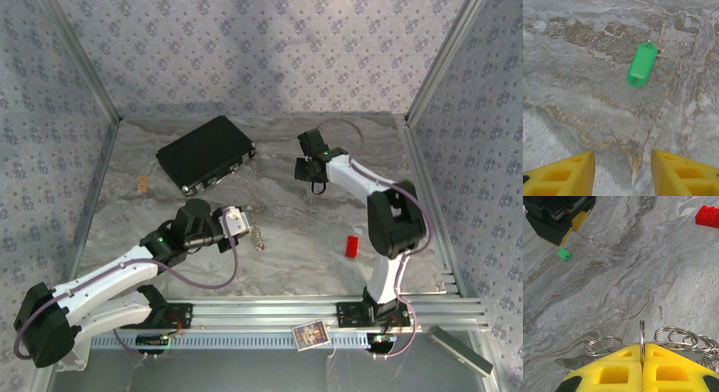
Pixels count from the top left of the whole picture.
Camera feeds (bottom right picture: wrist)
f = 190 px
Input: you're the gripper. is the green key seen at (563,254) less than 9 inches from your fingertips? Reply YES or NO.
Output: NO.
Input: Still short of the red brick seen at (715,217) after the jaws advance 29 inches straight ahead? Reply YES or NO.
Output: NO.
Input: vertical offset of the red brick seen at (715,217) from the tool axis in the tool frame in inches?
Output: Up: 1.2 inches.
